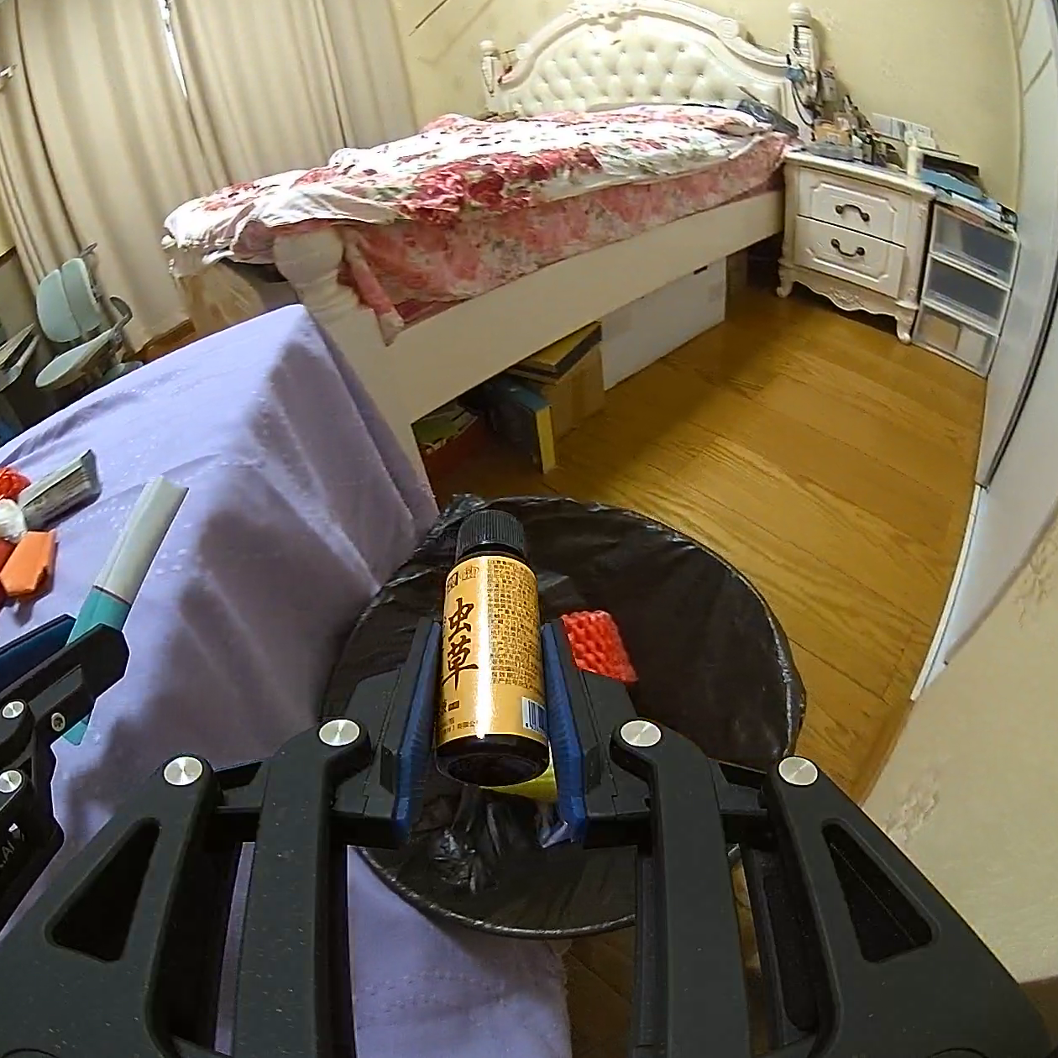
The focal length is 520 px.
**Which is further off, the small gold bottle or the bin? Answer in a sentence.**
In this photo, of the small gold bottle and the bin, the more distant one is the bin.

**What is the direct line distance between the bin @ (x=744, y=639) and the small gold bottle @ (x=489, y=639)? Answer in a sentence.**
The segment joining the bin and the small gold bottle has a length of 8.8 inches.

**How much is the width of the small gold bottle? Answer in a sentence.**
The small gold bottle measures 0.8 inches across.

